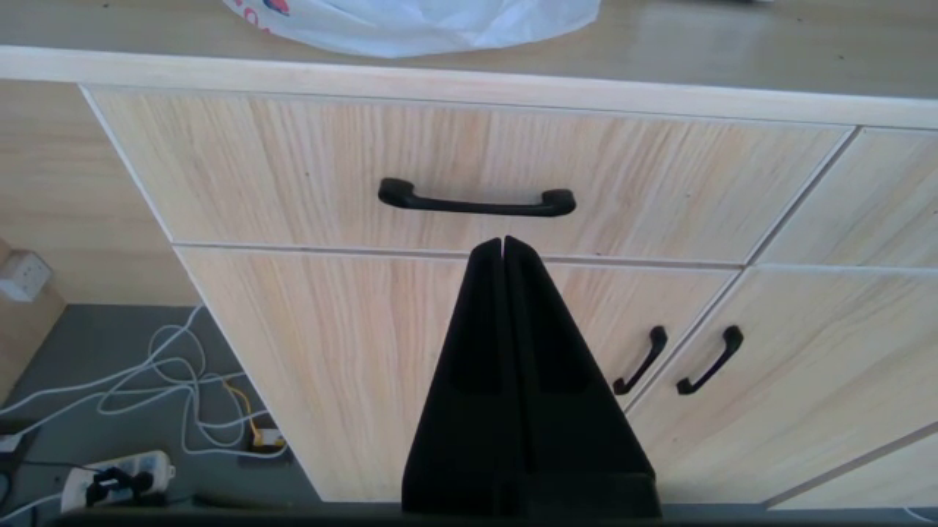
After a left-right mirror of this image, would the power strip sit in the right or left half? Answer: Right.
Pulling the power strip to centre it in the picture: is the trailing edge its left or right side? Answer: Left.
